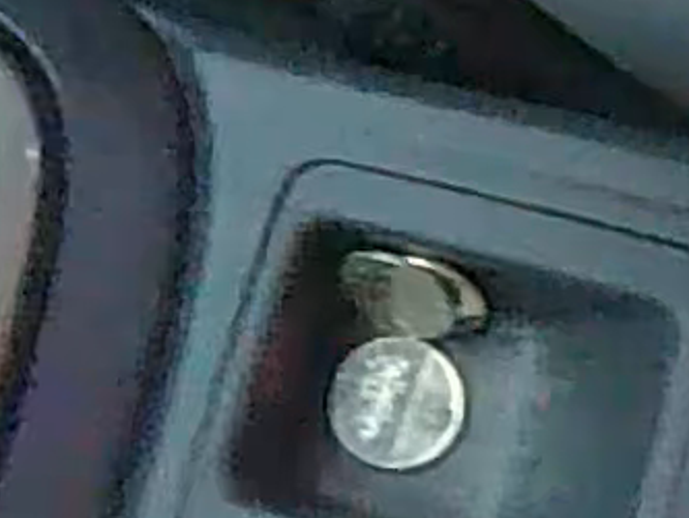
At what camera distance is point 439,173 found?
247 millimetres

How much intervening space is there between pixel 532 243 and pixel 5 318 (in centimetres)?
9.2

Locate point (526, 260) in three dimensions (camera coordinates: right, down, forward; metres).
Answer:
(0.033, 0.000, 0.245)

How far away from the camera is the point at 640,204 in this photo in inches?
9.30

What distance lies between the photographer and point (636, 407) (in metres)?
0.249

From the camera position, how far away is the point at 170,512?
0.240 meters

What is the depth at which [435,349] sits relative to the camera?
263 mm

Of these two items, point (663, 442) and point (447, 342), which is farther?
point (447, 342)

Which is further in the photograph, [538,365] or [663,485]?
[538,365]

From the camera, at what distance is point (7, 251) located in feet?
0.771

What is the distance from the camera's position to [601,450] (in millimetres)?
251

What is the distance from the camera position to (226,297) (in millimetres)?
248

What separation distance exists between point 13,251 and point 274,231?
0.046 m

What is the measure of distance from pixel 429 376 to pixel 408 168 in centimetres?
4.2

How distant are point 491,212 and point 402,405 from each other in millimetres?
43

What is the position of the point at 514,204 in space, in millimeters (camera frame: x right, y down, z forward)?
(31, -10, 243)

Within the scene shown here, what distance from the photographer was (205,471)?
0.791 feet

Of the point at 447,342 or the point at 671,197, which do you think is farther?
the point at 447,342

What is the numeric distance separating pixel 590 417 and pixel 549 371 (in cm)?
1.2

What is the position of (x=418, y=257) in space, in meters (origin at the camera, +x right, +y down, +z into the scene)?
(0.014, 0.000, 0.250)

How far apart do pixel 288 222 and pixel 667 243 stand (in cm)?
6.9
